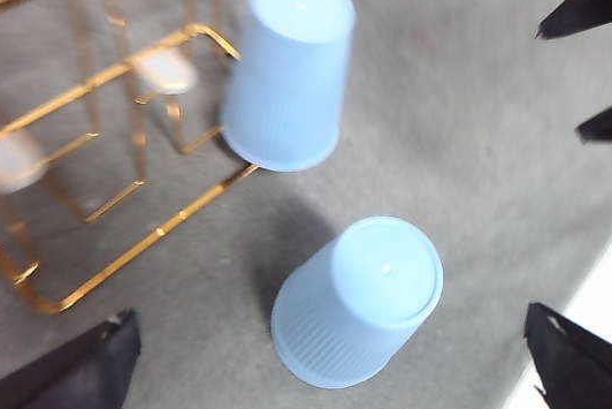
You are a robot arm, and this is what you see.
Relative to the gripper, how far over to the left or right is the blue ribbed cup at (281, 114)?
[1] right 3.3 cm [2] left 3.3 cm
2
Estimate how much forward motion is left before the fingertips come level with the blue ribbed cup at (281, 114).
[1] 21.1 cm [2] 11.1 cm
1
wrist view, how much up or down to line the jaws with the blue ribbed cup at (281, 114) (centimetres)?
Up 0.6 cm.
